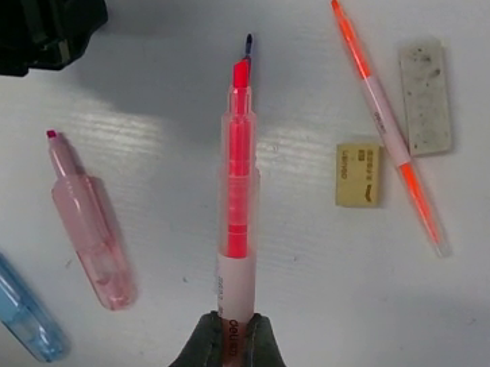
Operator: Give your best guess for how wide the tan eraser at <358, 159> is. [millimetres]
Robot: 22 mm, roughly.
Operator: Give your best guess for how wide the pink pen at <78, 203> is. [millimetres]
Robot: 26 mm, roughly.
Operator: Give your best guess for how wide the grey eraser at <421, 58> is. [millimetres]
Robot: 21 mm, roughly.
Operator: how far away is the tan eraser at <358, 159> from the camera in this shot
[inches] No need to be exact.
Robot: The tan eraser at <358, 159> sits about 11 in away.
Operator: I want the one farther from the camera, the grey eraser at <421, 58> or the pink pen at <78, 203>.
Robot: The pink pen is the farther one.
